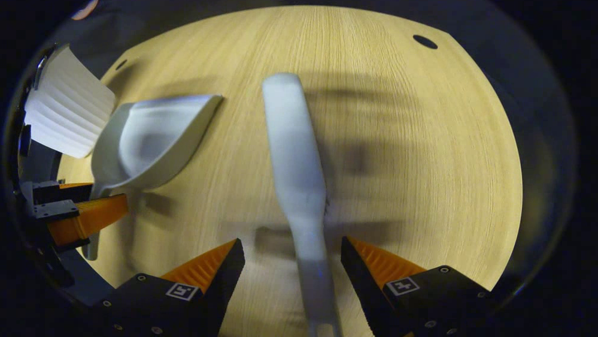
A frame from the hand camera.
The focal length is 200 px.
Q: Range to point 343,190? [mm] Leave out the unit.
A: 186
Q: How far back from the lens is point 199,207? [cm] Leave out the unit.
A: 19.6
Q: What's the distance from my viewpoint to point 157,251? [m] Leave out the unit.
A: 0.182
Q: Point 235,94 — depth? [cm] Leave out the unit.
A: 23.0
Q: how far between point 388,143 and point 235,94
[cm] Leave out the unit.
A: 20.4
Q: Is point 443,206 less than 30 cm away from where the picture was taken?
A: yes
